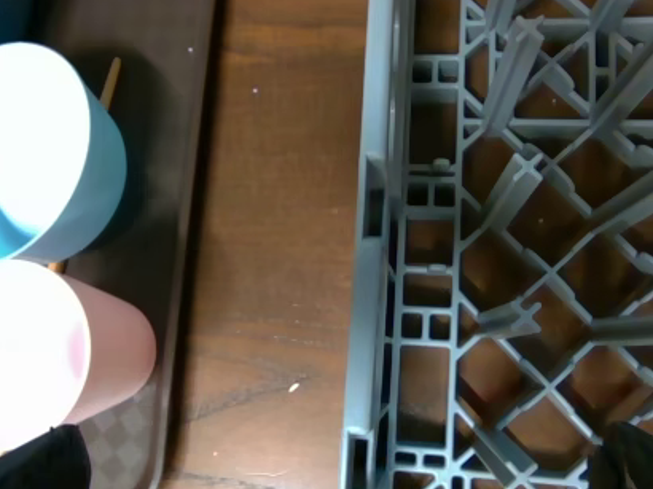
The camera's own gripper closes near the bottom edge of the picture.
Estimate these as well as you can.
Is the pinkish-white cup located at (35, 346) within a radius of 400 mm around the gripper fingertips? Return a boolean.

True

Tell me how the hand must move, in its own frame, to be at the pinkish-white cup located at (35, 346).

150 mm left, 66 mm down, 147 mm forward

